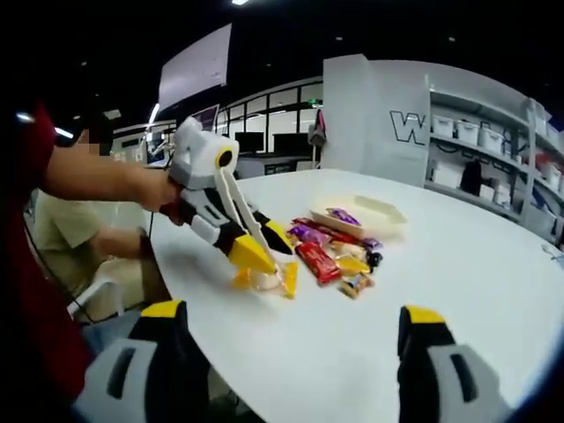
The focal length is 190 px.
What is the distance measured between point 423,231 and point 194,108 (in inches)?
42.99

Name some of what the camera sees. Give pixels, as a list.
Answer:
- table (458, 264)

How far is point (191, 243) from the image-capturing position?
28.6cm

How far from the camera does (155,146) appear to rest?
12.294ft

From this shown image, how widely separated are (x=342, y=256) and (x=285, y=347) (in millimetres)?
142

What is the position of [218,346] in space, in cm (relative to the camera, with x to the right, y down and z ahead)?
(-6.4, 10.9, 12.5)

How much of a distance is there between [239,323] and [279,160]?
239.2cm

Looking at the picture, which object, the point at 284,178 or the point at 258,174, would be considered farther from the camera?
the point at 258,174

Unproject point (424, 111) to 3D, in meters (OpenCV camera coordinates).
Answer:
(1.799, -1.503, 1.681)

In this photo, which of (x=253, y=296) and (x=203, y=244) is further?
(x=203, y=244)

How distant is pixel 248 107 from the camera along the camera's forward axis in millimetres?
4023

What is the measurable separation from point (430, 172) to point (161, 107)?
2709mm

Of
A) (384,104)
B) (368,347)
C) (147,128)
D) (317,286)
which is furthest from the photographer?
(147,128)

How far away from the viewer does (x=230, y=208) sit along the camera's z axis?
19.1 centimetres

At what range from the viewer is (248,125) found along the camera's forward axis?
4.17 m

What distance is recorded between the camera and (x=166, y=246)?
26.9 cm

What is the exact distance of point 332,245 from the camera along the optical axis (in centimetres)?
28.0

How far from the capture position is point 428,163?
1.81 metres
